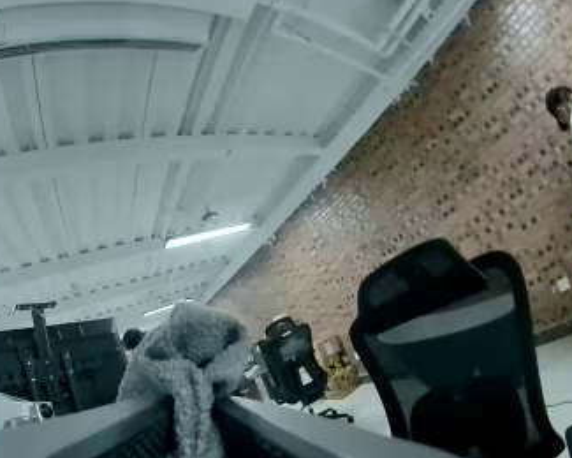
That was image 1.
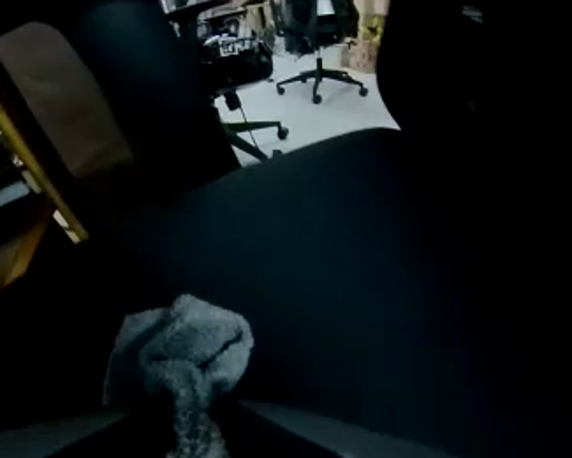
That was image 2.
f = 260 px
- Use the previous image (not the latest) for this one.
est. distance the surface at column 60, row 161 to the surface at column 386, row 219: 3.0m
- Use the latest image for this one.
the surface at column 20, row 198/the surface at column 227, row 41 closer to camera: the surface at column 20, row 198
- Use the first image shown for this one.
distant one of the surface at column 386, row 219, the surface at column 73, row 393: the surface at column 386, row 219
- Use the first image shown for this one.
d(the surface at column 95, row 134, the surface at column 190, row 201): 1.5m
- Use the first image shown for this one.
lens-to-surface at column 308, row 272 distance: 3.8m
